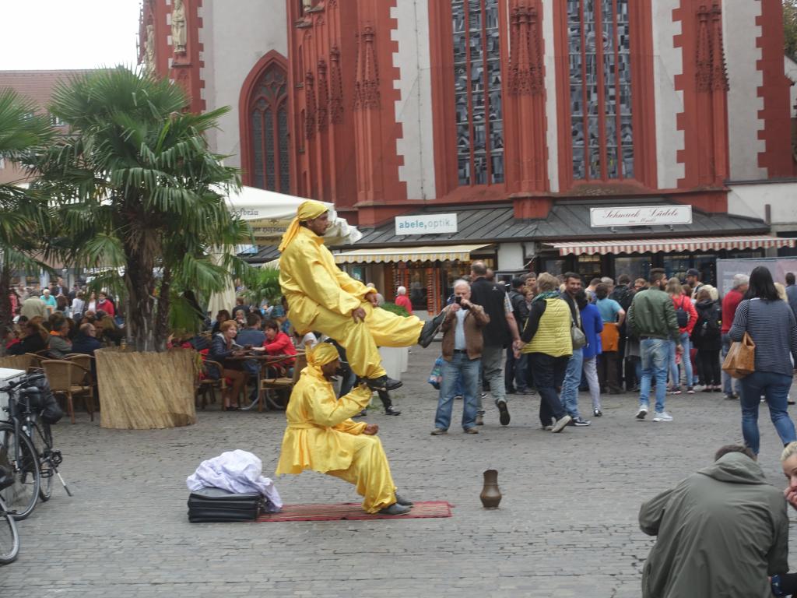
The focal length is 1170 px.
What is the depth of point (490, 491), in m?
8.883
